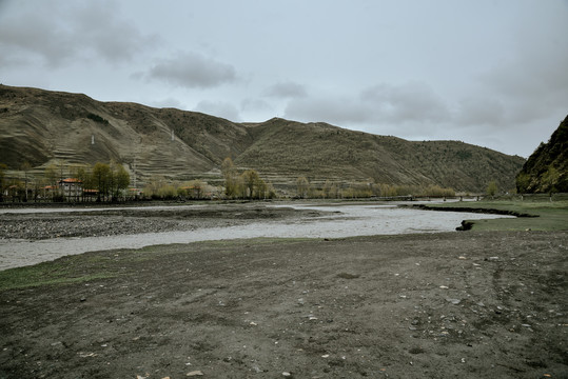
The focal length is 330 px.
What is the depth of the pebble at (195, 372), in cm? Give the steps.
Edge pixels: (185, 374), (203, 372)
Physical size ≈ 26.9 cm
Size in the image = √((203 - 185)² + (374 - 372)²) = 18 px
Depth = focal length × physical size / size in the image = 330 × 26.9 / 18 = 493.2 cm
